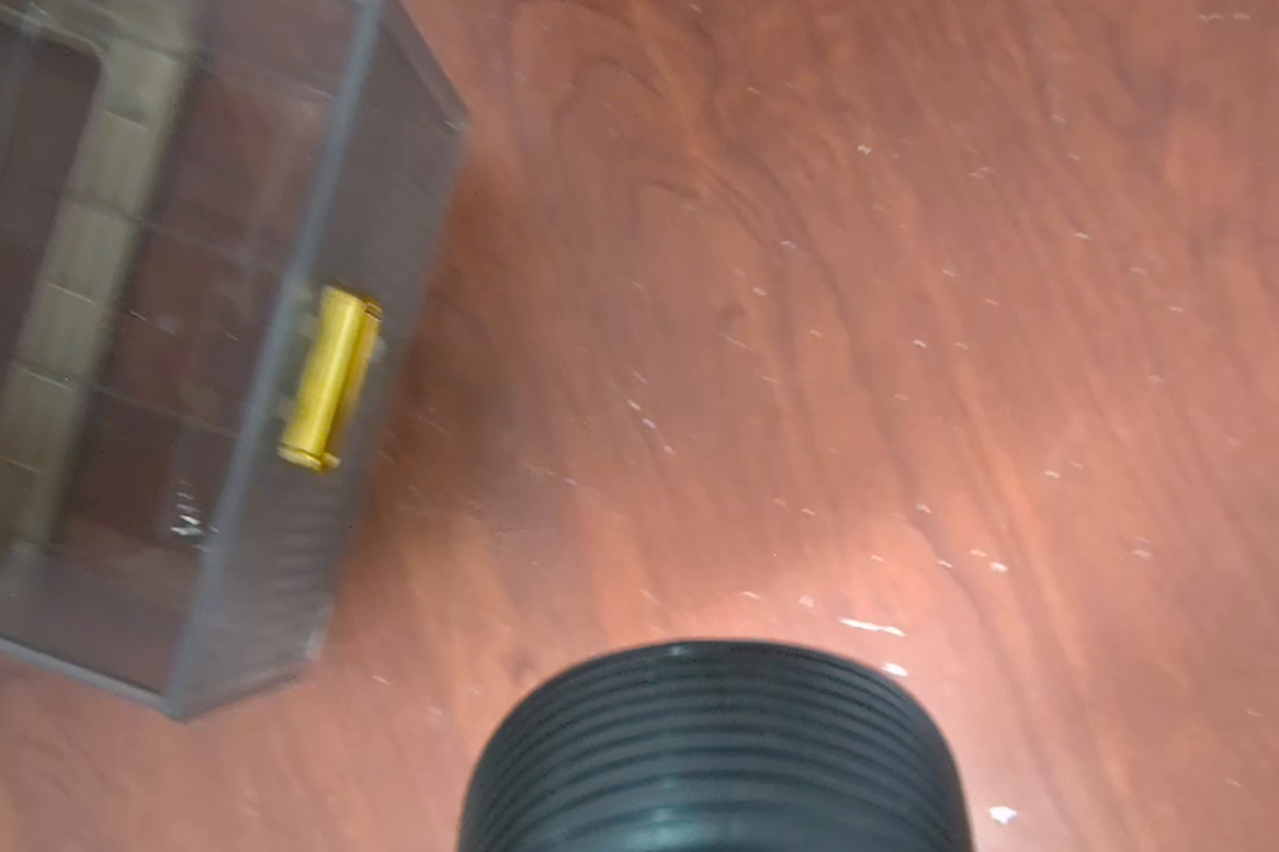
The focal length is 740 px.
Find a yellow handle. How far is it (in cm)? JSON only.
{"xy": [348, 317], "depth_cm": 21.5}
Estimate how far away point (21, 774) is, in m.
0.283
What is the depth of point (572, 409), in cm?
26.3
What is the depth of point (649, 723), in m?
0.076
